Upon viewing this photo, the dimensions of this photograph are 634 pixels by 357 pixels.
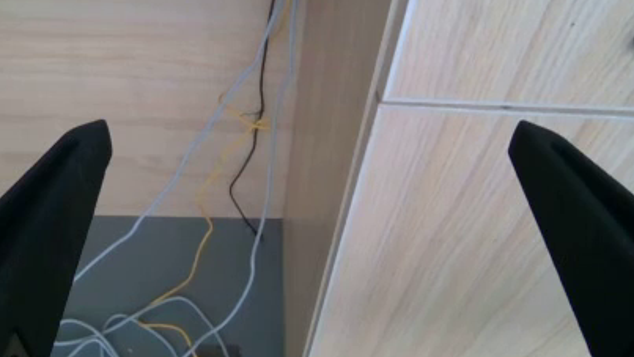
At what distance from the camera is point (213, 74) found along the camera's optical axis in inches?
38.90

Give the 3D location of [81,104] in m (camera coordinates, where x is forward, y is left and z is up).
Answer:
(1.034, 0.471, 0.145)

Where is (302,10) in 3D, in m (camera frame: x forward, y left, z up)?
(0.873, 0.020, 0.276)

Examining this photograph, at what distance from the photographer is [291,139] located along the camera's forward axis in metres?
1.116

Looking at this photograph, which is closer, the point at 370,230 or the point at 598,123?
the point at 598,123

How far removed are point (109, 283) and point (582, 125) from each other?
1068 mm

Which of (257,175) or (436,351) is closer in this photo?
(436,351)

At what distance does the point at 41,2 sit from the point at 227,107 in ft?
1.250

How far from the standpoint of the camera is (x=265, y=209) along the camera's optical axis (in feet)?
4.292

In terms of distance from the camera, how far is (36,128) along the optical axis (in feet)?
3.537

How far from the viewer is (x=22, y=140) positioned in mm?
1100

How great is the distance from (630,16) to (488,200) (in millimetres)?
185

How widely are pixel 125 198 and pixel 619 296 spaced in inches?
50.17

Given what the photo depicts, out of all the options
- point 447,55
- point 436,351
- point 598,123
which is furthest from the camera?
point 436,351

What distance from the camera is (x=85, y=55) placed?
0.949 metres

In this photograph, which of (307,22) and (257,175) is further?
(257,175)

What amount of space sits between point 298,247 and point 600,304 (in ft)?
2.658

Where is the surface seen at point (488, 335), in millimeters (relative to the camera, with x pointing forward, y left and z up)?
(691, -217, -200)

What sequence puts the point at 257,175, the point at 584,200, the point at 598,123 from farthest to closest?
the point at 257,175
the point at 598,123
the point at 584,200

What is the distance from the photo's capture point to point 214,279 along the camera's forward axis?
1217 millimetres

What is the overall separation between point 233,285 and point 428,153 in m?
0.884

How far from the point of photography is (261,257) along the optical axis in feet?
4.142

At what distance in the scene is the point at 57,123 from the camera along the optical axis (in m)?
1.069
